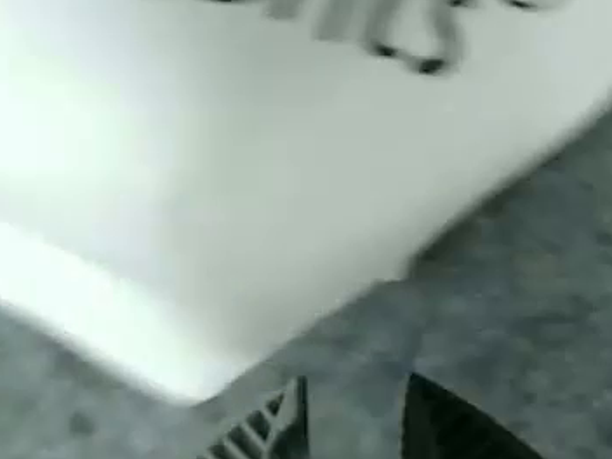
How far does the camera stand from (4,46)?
0.483ft

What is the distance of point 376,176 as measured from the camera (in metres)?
0.145

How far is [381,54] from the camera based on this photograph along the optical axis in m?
0.143

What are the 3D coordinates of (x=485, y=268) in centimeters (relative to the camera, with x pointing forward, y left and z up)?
(14.8, -3.4, -0.7)

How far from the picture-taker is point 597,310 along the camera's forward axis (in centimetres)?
14.7

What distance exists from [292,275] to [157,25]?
51 millimetres

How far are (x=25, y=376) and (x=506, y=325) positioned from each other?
0.096 meters

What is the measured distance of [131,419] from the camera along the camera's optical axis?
0.159m

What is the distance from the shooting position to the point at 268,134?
0.145 meters

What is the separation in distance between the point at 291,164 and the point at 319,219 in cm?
1.1

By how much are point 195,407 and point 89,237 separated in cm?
3.9

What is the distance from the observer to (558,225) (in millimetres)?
145

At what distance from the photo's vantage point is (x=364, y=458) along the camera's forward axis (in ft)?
0.512

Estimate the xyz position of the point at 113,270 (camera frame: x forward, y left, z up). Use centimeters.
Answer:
(15.2, 3.6, -0.8)

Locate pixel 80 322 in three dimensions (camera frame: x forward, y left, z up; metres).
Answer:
(0.155, 0.043, -0.018)

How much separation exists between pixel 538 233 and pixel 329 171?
1.62 inches

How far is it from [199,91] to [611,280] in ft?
0.277

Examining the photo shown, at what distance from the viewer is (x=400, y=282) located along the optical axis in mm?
149
